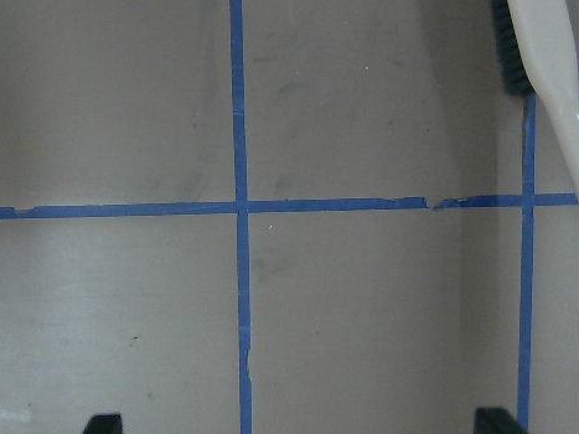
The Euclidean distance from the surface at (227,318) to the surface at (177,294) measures 47 mm.
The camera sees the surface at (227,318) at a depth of 488 mm.
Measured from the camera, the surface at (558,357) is 506 mm away.
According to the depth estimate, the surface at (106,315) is 482 mm from the camera.
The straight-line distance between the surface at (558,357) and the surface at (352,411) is 182 mm.
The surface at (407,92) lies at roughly 476 mm from the camera.
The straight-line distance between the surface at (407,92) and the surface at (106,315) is 314 mm.
